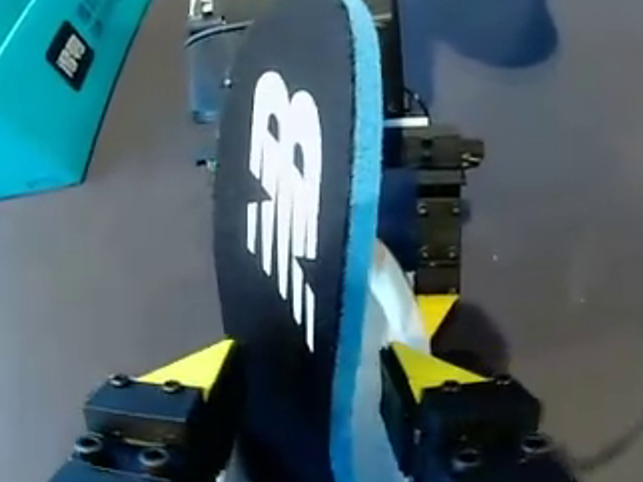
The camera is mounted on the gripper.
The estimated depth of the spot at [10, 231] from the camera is 36 cm.
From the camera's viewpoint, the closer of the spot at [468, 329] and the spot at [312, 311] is the spot at [312, 311].
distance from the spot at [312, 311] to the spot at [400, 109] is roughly 11 cm
